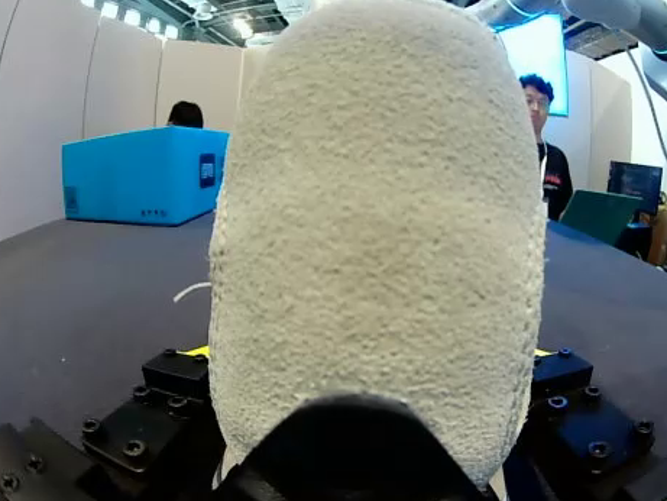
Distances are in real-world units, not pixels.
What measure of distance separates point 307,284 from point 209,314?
165 millimetres

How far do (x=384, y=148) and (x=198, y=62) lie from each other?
286.3cm

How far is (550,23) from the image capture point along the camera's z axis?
1.059m

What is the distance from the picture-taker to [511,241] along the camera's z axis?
0.153ft

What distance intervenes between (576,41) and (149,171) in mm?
5071

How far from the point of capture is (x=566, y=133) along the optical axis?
171.8 centimetres

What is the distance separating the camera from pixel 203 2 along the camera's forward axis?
3.618 m

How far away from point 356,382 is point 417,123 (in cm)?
4.3

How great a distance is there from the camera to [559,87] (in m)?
1.178

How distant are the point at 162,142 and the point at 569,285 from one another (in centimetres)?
51.0

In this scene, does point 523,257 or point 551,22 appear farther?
point 551,22

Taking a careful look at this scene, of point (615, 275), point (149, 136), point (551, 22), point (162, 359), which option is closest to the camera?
point (162, 359)

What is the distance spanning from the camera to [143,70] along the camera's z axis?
1731 millimetres

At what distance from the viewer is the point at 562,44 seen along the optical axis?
1064 mm

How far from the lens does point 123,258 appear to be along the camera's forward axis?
0.272 meters

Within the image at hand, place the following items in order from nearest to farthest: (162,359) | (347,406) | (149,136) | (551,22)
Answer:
(347,406) < (162,359) < (149,136) < (551,22)

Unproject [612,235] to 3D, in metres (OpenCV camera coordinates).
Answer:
(0.951, -0.024, 0.726)

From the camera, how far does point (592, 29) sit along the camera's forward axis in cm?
217.6

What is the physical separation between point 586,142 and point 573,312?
2568 millimetres

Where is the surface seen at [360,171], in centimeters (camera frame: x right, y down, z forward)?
(0.4, -1.2, 4.7)

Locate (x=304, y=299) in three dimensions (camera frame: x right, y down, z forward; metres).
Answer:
(-0.005, 0.008, 0.048)

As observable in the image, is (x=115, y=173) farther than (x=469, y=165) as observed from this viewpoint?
Yes

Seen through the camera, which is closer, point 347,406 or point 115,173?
point 347,406
